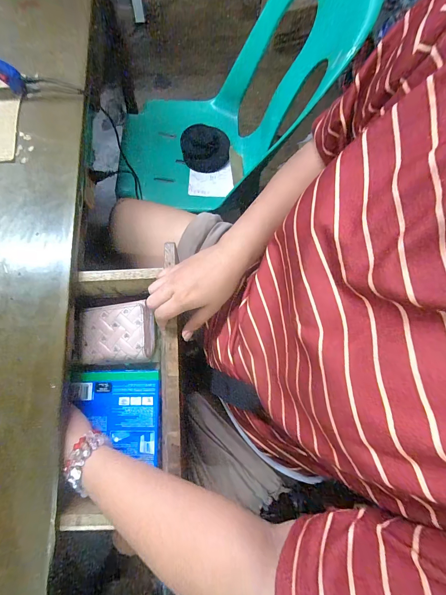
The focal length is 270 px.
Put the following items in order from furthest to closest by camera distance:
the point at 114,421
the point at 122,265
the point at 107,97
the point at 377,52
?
the point at 107,97 → the point at 122,265 → the point at 114,421 → the point at 377,52

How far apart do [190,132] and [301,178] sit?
0.55 meters

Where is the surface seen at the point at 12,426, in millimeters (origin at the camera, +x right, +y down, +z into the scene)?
(-245, 149, 276)

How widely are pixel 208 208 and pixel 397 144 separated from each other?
523mm

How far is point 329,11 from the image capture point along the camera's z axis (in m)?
0.66

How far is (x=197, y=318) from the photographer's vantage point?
12.79 inches

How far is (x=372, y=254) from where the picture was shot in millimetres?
185

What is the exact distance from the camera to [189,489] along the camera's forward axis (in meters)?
0.24

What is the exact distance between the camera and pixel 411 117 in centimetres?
19.0

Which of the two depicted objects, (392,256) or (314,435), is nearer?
(392,256)

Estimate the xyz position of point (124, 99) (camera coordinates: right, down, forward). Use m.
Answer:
(-0.445, -0.854, 1.132)

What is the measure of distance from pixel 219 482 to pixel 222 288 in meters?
0.27

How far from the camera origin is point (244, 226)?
33.2 centimetres

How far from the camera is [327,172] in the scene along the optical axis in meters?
0.23

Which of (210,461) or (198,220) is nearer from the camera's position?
(210,461)

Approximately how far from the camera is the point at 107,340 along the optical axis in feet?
1.17

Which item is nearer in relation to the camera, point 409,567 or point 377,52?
point 409,567

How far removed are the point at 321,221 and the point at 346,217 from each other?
1.9 centimetres

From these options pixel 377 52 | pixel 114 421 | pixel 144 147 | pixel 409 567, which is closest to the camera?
pixel 409 567

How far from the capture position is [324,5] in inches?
25.81

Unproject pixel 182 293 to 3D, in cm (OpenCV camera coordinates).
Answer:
(-5.1, -0.4, 29.9)

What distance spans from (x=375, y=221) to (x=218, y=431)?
344 mm

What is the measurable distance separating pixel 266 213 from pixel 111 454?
0.32 meters
